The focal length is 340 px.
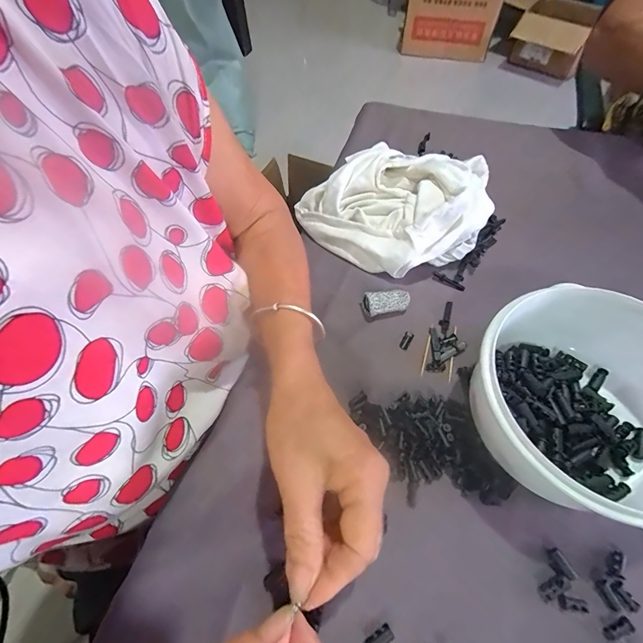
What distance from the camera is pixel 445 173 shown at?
0.366 m

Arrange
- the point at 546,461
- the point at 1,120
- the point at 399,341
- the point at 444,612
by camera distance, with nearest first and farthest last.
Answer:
the point at 1,120, the point at 546,461, the point at 444,612, the point at 399,341

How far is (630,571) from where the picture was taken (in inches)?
9.26

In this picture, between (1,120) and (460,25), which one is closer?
(1,120)

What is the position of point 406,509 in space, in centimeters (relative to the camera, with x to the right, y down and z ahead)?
(6.6, 14.7, 26.8)

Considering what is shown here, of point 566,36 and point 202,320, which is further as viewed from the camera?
point 566,36

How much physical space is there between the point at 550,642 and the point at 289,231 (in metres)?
0.347

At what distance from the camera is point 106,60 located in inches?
6.68

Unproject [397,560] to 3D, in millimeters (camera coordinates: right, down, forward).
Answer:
(56, 176, 253)

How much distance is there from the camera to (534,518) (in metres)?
0.256

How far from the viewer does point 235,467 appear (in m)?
0.286

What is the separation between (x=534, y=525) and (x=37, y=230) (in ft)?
1.168

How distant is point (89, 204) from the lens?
16.9cm

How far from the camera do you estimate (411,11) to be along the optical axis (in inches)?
62.48

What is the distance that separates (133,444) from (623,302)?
36.8 cm

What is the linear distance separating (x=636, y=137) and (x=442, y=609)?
59.7cm

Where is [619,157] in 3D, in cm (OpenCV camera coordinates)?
(39.4, -21.7, 45.3)

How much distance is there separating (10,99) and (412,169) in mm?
353

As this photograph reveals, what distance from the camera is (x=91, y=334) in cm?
18.4

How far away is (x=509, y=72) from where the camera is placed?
159.4 centimetres

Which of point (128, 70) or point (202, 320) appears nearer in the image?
point (128, 70)

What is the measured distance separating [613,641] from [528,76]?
1993 millimetres

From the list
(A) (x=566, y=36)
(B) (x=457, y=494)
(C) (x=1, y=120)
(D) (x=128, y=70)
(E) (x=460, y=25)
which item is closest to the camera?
(C) (x=1, y=120)
